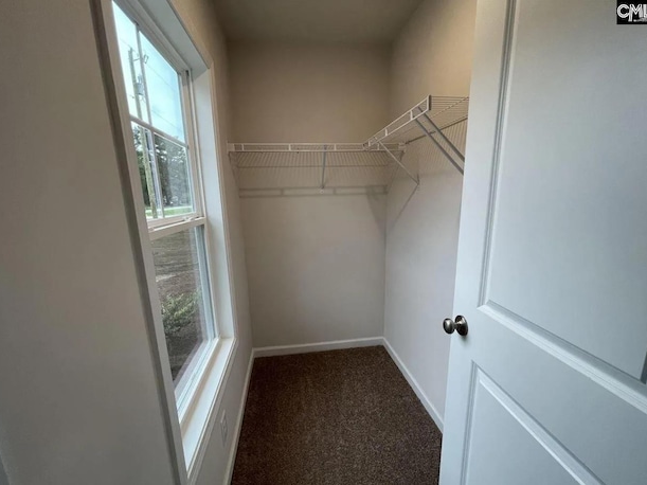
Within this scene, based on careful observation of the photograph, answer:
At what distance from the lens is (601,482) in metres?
0.52

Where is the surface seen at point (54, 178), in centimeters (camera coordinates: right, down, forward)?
(-41, -10, 41)

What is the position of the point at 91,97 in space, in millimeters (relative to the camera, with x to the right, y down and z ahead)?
(-432, -269, 498)

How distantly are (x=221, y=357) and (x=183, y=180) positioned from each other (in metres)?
0.94

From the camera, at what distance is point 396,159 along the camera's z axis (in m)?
1.81

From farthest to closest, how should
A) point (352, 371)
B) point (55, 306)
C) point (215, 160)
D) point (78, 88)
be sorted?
point (352, 371) → point (215, 160) → point (78, 88) → point (55, 306)

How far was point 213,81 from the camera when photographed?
4.67 ft

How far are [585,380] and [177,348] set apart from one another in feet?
4.41

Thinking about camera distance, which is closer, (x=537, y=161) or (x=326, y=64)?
(x=537, y=161)

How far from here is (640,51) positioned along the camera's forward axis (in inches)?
17.1

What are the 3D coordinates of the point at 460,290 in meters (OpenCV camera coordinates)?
(0.48, 0.17, 0.93)

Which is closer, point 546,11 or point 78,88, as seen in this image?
point 78,88

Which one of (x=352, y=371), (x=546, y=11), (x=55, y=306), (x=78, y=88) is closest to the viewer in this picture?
(x=55, y=306)

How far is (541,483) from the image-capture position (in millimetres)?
646

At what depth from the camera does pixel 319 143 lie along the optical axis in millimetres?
2043

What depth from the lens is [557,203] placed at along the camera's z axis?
58 centimetres

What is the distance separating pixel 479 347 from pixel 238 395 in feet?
4.75

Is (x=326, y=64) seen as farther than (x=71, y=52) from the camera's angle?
Yes

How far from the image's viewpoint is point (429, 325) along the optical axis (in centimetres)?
168

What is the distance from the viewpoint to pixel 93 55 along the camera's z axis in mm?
512

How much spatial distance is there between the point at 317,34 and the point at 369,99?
22.2 inches

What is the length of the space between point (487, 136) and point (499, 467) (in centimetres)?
96

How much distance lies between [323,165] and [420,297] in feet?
3.92
